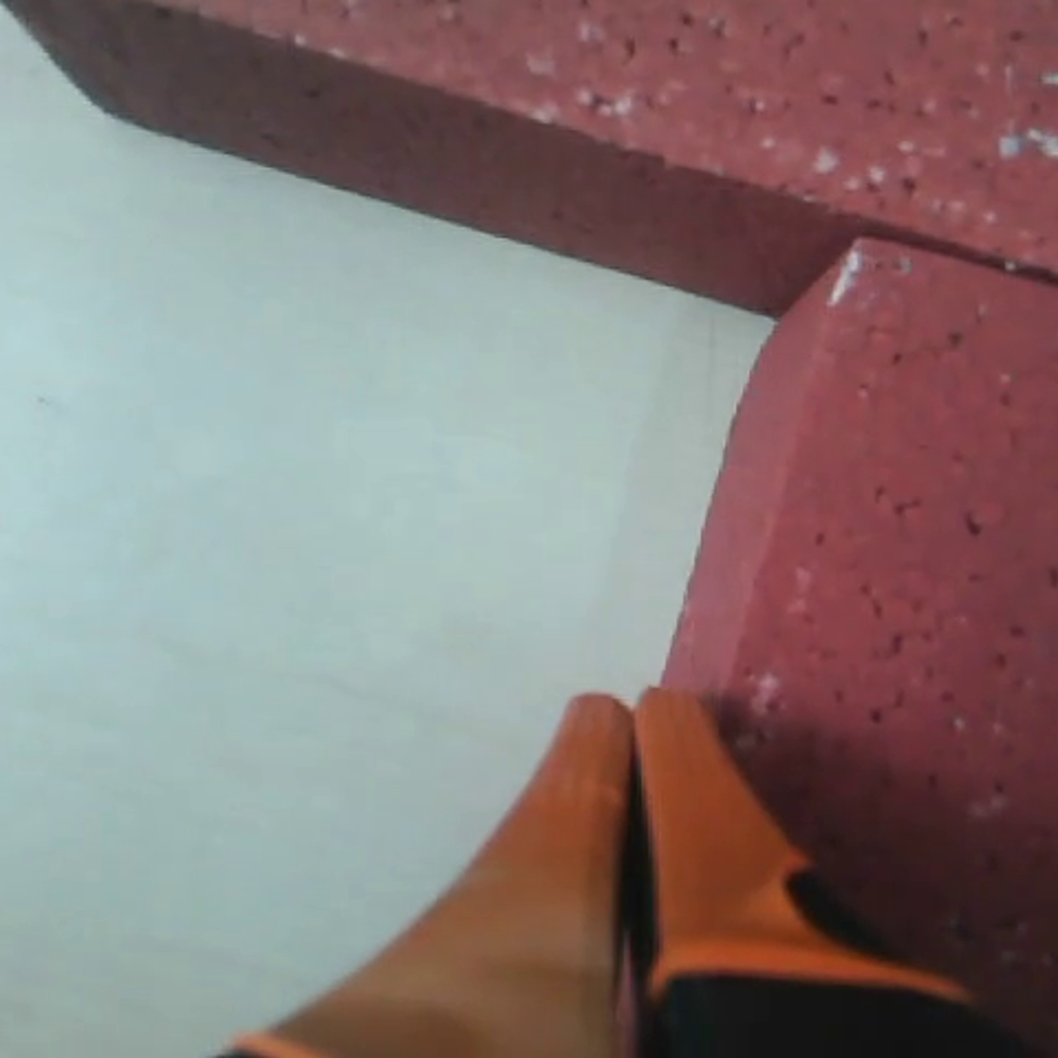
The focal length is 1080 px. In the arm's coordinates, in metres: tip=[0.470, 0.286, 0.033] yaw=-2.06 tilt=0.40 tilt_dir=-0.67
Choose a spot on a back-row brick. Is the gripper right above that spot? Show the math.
Back-row brick: at (827, 109)
Going straight down, the gripper lands at: (611, 698)
Error right in the image ≈ 0.021 m
Error up in the image ≈ 0.076 m
Image right, in the arm's axes = (cos(yaw), sin(yaw)) = (cos(-2.06), sin(-2.06)) = (-0.470, -0.883)
Image up, in the arm's axes = (-sin(yaw), cos(yaw)) = (0.883, -0.470)
Move = error right × image right + error up × image up = 0.021 × (-0.470, -0.883) + 0.076 × (0.883, -0.470) = (0.057, -0.054) m
Target = tip + move = (0.470, 0.286) + (0.057, -0.054) = (0.527, 0.232) m
Length of the move = √(0.057² + (-0.054)²) = 0.079 m
Lined up (within 0.02 m)? 0.079 ≥ 0.02, so no
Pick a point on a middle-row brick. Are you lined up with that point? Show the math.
Middle-row brick: at (1048, 662)
Going straight down, the gripper lands at: (611, 698)
Error right in the image ≈ 0.047 m
Error up in the image ≈ 0.012 m
Image right, in the arm's axes = (cos(yaw), sin(yaw)) = (cos(-2.06), sin(-2.06)) = (-0.470, -0.883)
Image up, in the arm's axes = (-sin(yaw), cos(yaw)) = (0.883, -0.470)
Move = error right × image right + error up × image up = 0.047 × (-0.470, -0.883) + 0.012 × (0.883, -0.470) = (-0.011, -0.047) m
Target = tip + move = (0.470, 0.286) + (-0.011, -0.047) = (0.459, 0.239) m
Length of the move = √((-0.011)² + (-0.047)²) = 0.048 m
Lined up (within 0.02 m)? 0.048 ≥ 0.02, so no
